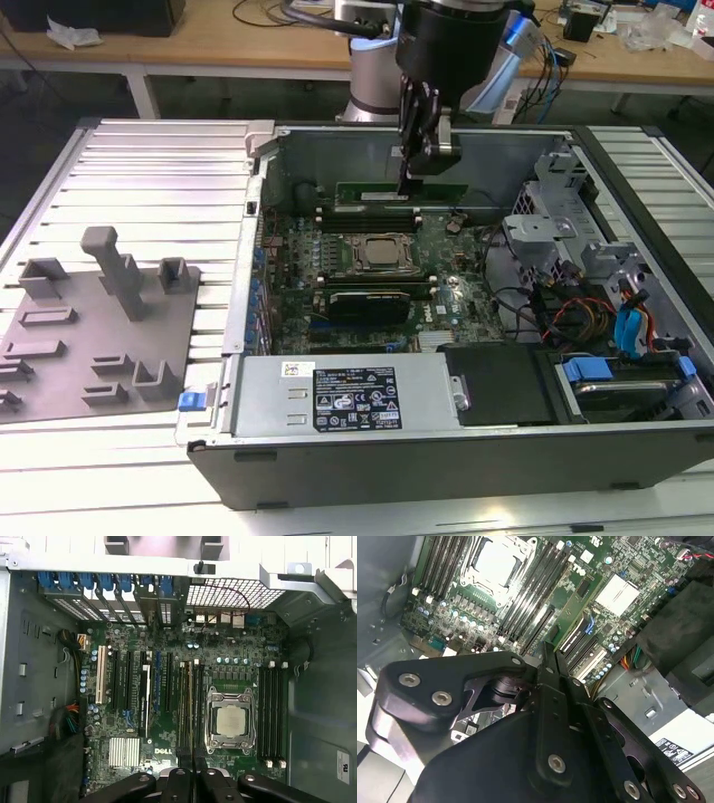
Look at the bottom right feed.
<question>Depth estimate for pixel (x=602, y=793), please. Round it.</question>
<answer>7 centimeters.</answer>
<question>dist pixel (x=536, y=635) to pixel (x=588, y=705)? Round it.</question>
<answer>24 centimeters.</answer>
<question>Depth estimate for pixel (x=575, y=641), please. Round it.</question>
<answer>33 centimeters.</answer>
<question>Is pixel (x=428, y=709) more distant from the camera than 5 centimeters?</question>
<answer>Yes.</answer>
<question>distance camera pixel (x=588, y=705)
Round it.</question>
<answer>10 centimeters.</answer>
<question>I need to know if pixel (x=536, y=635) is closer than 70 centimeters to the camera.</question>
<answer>Yes.</answer>
